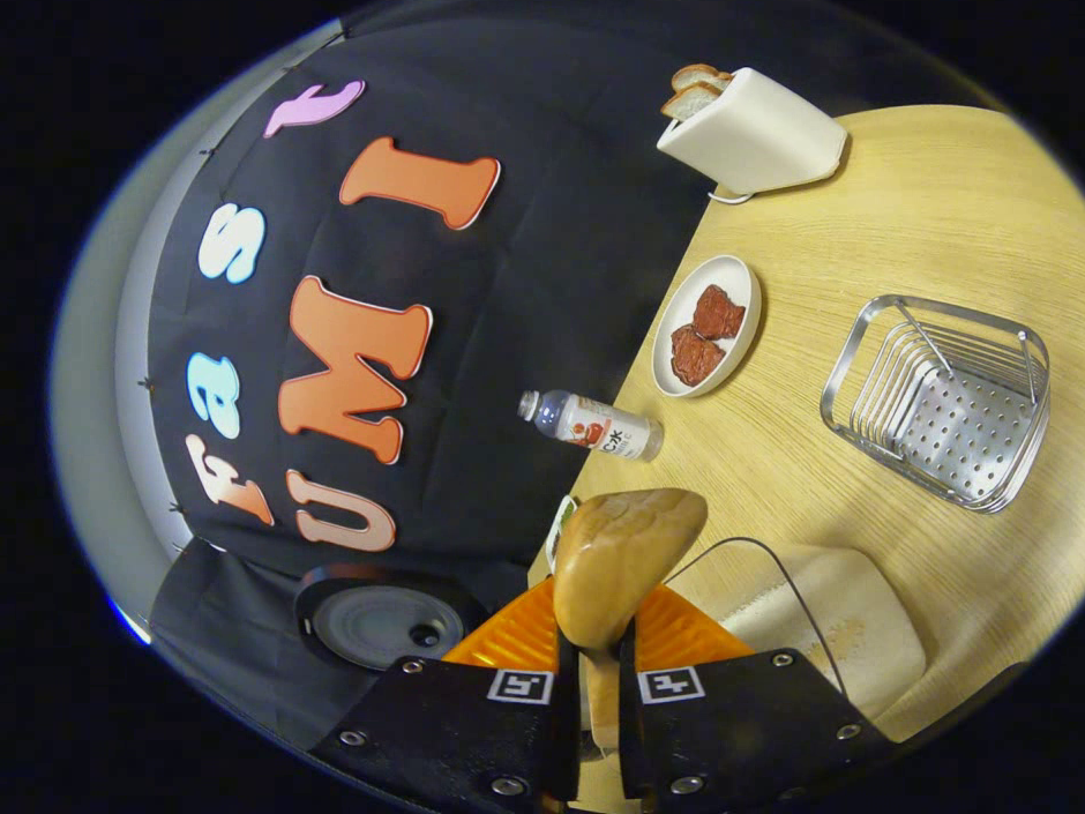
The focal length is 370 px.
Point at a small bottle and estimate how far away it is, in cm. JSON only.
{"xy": [575, 419], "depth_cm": 44.4}
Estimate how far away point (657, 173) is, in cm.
54.1
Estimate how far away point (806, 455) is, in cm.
25.4
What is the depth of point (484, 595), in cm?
78.2
